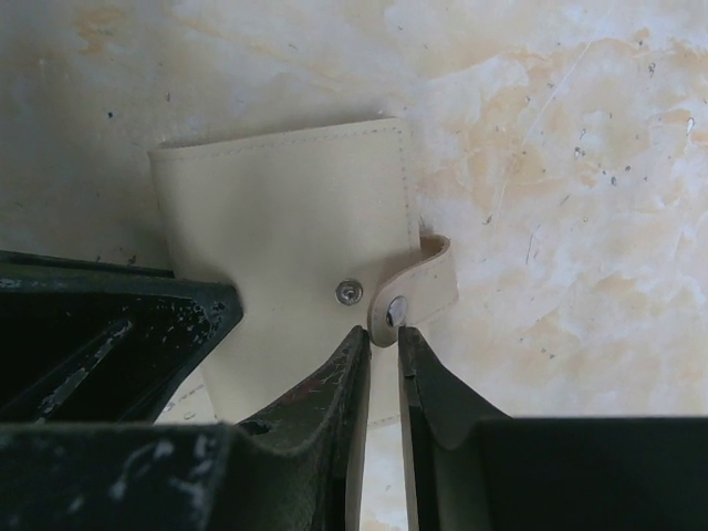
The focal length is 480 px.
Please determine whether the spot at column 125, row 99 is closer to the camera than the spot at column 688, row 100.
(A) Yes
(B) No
A
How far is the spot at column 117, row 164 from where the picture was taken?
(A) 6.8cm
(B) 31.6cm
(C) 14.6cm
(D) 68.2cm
C
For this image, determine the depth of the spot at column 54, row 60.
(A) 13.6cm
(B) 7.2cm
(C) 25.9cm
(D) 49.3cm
A
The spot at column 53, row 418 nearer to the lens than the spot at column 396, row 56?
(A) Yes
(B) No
A
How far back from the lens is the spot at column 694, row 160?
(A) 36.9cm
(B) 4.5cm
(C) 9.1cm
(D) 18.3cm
D
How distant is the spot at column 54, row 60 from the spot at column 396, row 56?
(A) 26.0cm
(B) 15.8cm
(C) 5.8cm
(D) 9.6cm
D
